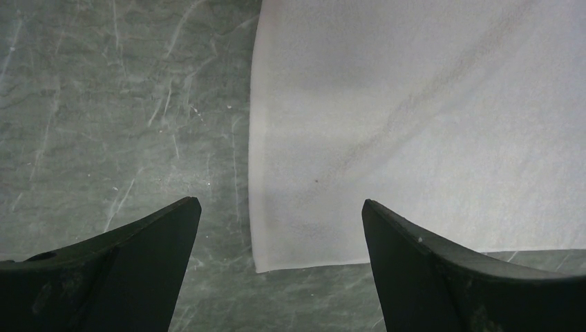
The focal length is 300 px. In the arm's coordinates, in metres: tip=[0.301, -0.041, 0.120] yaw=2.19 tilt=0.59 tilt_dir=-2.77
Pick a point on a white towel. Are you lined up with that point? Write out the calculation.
White towel: at (418, 96)
Going straight down, the gripper lands at: (264, 146)
Gap right in the image ≈ 0.137 m
Gap up in the image ≈ 0.041 m
Image right, in the arm's axes = (cos(yaw), sin(yaw)) = (cos(2.19), sin(2.19)) = (-0.580, 0.814)
Image up, in the arm's axes = (-sin(yaw), cos(yaw)) = (-0.814, -0.580)
Move = gap right × image right + gap up × image up = 0.137 × (-0.580, 0.814) + 0.041 × (-0.814, -0.580) = (-0.113, 0.088) m
New position = tip + move = (0.301, -0.041) + (-0.113, 0.088) = (0.188, 0.047) m
Distance to move = √((-0.113)² + 0.088²) = 0.143 m
Lined up (within 0.02 m)? 0.143 ≥ 0.02, so no
